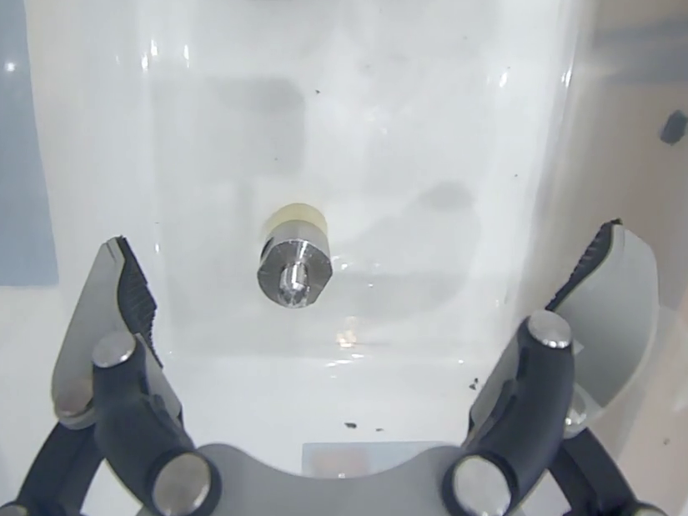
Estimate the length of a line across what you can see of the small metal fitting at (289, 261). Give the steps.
True size ≈ 2.4 cm
Endpoints: (261, 254), (332, 272)
Size in pixels = sqrt((332 - 261)^2 + (272 - 254)^2) = 73 px
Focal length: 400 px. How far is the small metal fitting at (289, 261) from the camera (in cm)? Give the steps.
Depth = focal length * true size / size in pixels = 400 * 2.4 / 73 = 13.2 cm
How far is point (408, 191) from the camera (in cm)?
17.4
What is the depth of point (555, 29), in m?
0.160
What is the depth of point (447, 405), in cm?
20.9
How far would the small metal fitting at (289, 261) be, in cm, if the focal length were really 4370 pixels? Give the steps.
Depth = focal length * true size / size in pixels = 4370 * 2.4 / 73 = 143.7 cm
